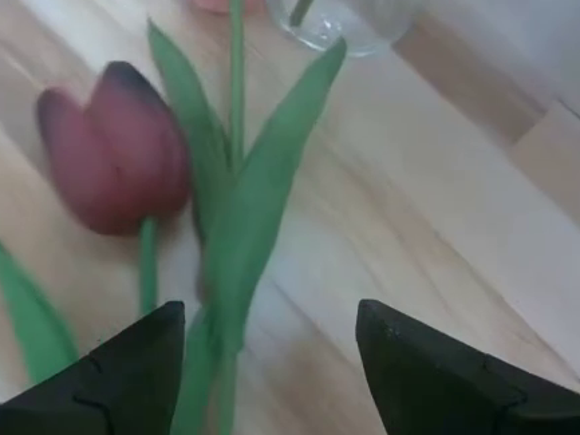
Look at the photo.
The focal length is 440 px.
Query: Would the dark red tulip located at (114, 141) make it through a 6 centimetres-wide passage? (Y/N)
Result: Y
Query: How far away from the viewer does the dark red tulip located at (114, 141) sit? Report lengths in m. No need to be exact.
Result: 0.11 metres
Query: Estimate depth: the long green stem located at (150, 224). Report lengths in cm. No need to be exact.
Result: 12 centimetres
